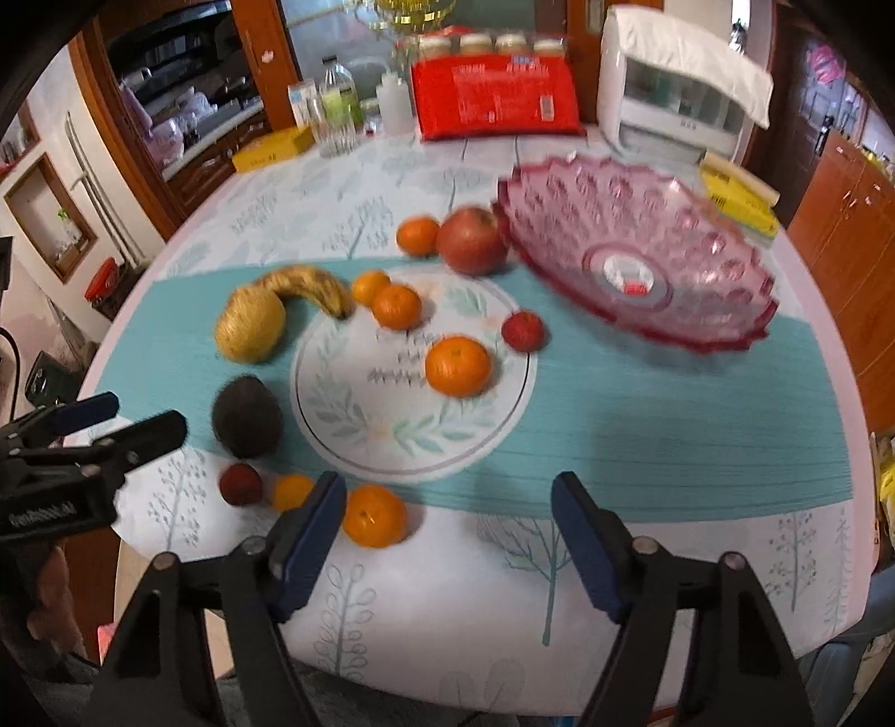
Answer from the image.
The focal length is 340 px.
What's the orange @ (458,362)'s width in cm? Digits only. 4.6
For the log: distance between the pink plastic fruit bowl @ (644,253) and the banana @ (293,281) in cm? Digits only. 36.4
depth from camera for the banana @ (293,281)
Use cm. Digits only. 29.4
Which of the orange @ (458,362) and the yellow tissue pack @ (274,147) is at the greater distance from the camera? yellow tissue pack
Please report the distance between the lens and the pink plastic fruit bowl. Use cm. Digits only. 30.7
